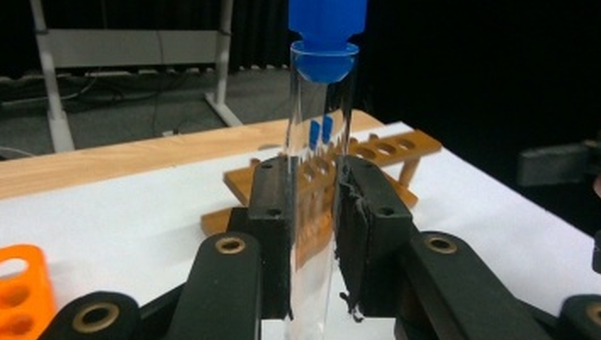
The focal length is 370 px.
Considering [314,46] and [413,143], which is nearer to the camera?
[314,46]

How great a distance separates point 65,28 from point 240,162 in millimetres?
1683

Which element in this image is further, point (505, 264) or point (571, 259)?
point (571, 259)

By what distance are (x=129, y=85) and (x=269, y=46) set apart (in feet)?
3.133

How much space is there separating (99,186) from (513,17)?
43.10 inches

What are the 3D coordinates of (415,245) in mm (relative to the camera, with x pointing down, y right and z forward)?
(15, 22, 72)

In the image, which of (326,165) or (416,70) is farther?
(416,70)

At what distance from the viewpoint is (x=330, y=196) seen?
0.265 ft

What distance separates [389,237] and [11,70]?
7.368 feet

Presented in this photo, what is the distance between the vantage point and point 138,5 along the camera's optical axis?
1786mm

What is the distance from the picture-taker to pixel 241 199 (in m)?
0.263

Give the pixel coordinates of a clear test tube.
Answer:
[318, 182]

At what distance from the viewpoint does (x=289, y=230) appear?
0.256 feet

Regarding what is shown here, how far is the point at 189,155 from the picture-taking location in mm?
472

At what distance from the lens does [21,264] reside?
270 millimetres

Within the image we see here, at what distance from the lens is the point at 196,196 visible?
0.378 meters

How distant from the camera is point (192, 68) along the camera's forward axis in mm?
2244

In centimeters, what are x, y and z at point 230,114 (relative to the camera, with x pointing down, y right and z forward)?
(-27.8, -35.8, 185.2)
